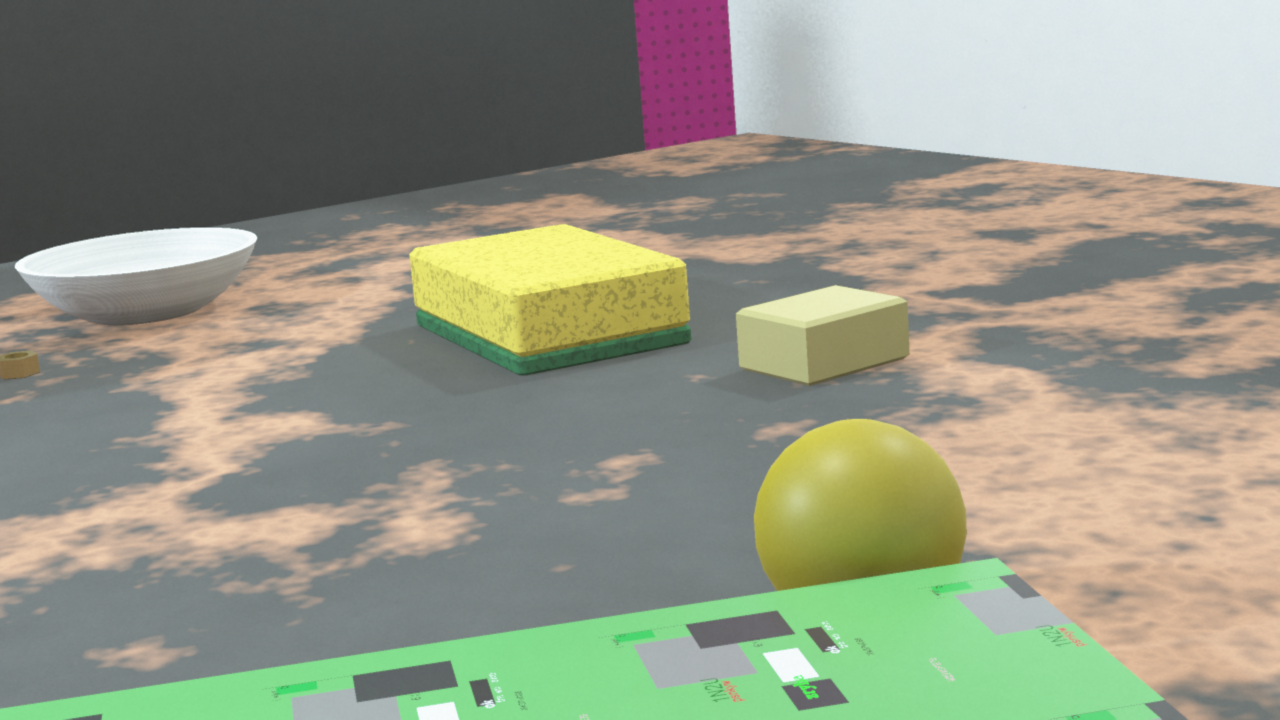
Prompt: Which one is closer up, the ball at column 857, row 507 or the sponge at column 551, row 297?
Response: The ball

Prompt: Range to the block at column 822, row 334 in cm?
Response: 57.5 cm

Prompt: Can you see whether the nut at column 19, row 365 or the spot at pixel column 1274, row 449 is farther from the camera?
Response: The nut at column 19, row 365

